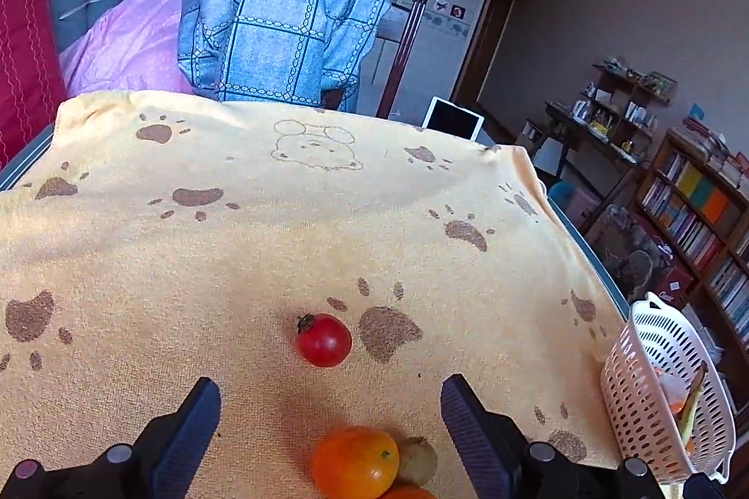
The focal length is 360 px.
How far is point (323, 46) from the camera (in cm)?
53.2
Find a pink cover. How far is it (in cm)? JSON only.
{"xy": [129, 51], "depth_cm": 80.5}
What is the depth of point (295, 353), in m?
0.20
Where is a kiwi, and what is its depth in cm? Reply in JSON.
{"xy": [416, 454], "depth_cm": 15.1}
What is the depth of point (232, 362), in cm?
18.6
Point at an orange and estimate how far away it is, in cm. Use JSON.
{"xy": [355, 465], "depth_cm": 13.0}
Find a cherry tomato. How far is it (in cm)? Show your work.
Location: (322, 339)
Endpoints: (296, 340), (351, 340)
Size in the image = 351 - 296 = 55 px
True size ~ 3.0 cm
Distance = focal length * true size / size in the image = 360 * 3.0 / 55 = 19.6 cm
